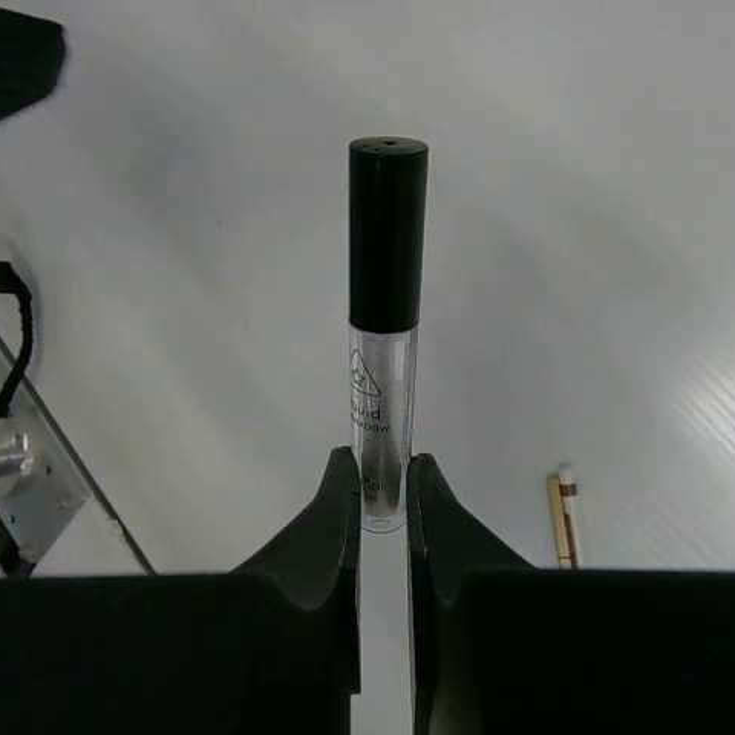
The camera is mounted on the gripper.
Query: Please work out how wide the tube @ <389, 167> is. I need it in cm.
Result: 1.3 cm
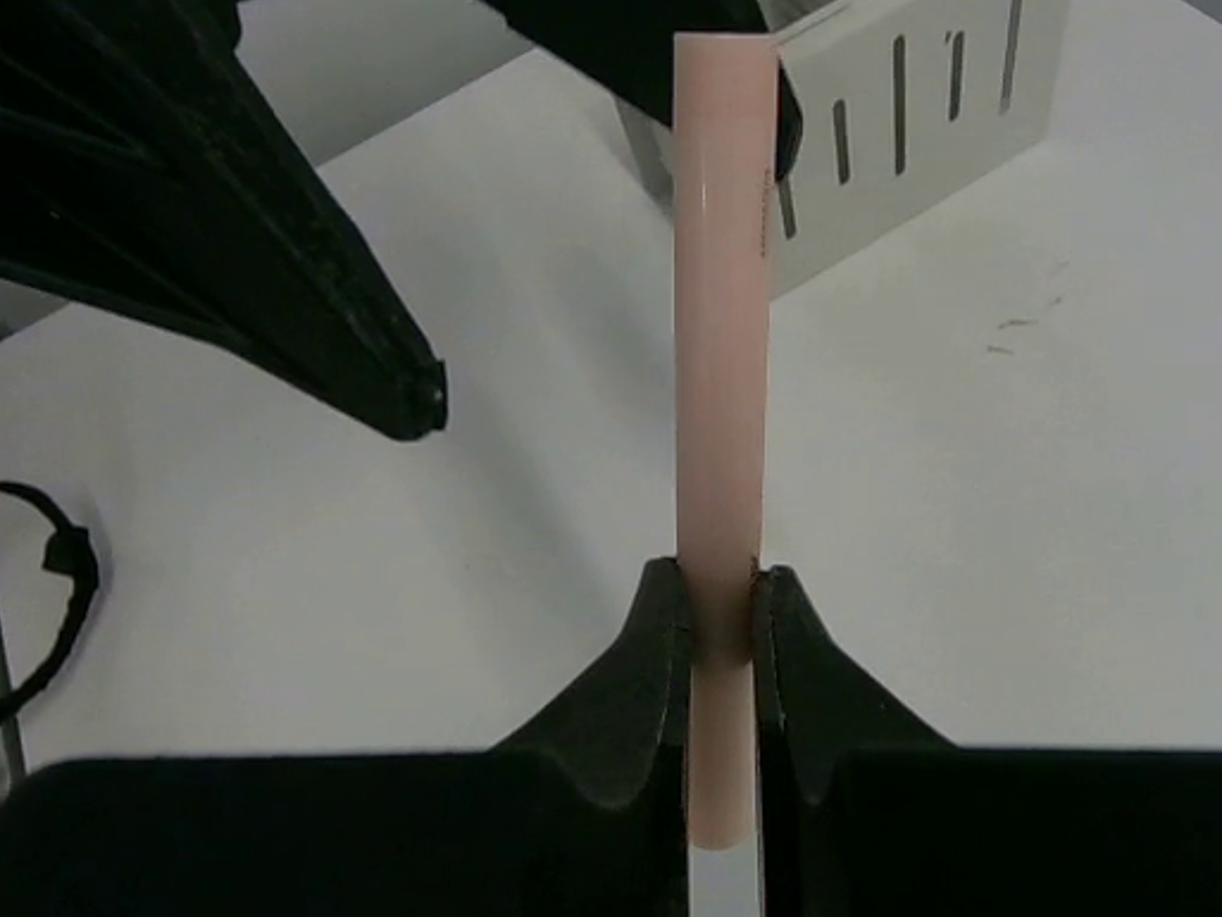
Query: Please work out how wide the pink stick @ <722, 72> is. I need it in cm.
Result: 1.2 cm
